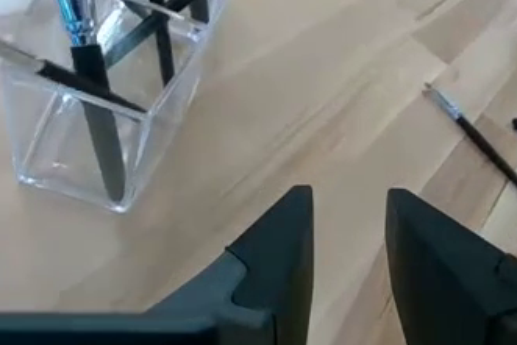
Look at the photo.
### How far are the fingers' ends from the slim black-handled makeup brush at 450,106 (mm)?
283

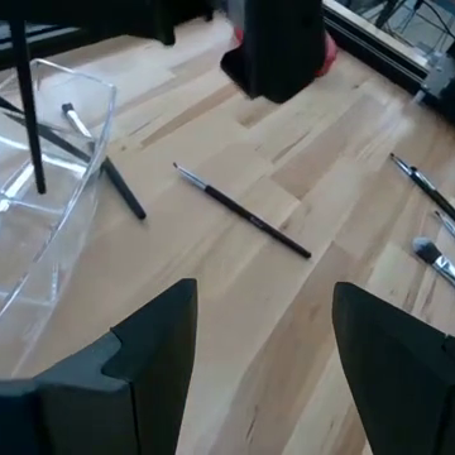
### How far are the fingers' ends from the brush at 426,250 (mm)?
330

